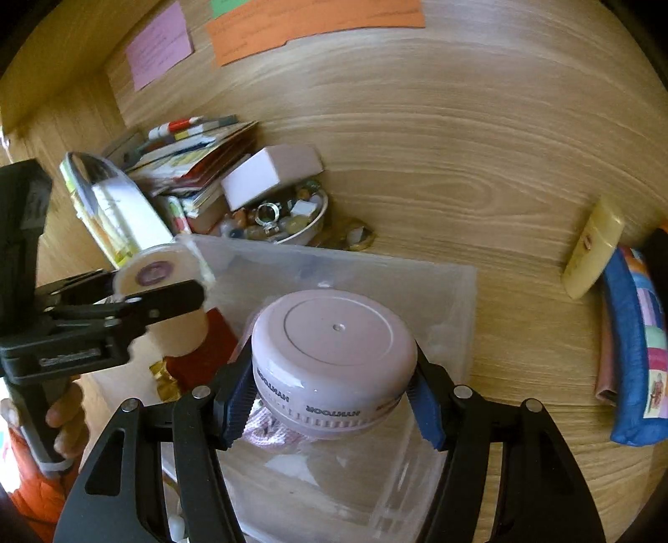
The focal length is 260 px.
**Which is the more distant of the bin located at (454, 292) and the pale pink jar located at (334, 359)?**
bin

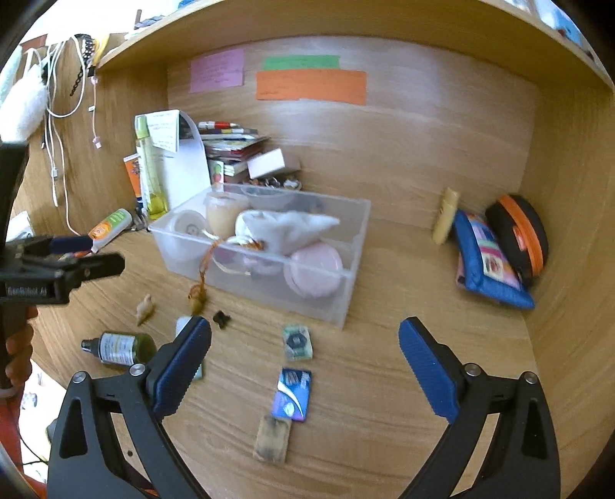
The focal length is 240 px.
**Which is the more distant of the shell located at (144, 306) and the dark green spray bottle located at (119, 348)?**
shell

